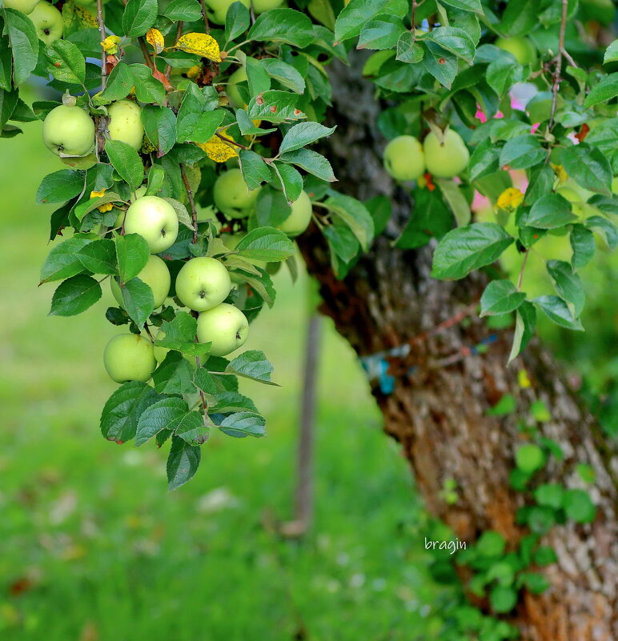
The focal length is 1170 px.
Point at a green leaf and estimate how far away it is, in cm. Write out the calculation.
Position in the image: (468, 250)
Opposite edges: (431, 270), (505, 231)
Size in the image = sqrt((505 - 431)^2 + (270 - 231)^2) = 84 px
Actual size ≈ 10.3 cm
Distance = focal length * actual size / size in the image = 1170 * 10.3 / 84 = 143.5 cm
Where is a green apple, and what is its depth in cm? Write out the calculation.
Position in the image: (151, 279)
Opposite edges: (114, 295), (169, 273)
Size in the image = sqrt((169 - 114)^2 + (295 - 273)^2) = 59 px
Actual size ≈ 6.3 cm
Distance = focal length * actual size / size in the image = 1170 * 6.3 / 59 = 124.9 cm
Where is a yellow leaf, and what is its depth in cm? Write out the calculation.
Position in the image: (200, 46)
Opposite edges: (179, 39), (220, 52)
Size in the image = sqrt((220 - 179)^2 + (52 - 39)^2) = 43 px
Actual size ≈ 4.7 cm
Distance = focal length * actual size / size in the image = 1170 * 4.7 / 43 = 127.9 cm
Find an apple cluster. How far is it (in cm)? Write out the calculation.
Position in the image: (427, 156)
Opposite edges: (384, 160), (469, 152)
Size in the image = sqrt((469 - 384)^2 + (160 - 152)^2) = 85 px
Actual size ≈ 11.8 cm
Distance = focal length * actual size / size in the image = 1170 * 11.8 / 85 = 162.4 cm
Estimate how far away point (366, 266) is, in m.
1.975
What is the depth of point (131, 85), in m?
1.205
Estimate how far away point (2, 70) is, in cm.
127.9
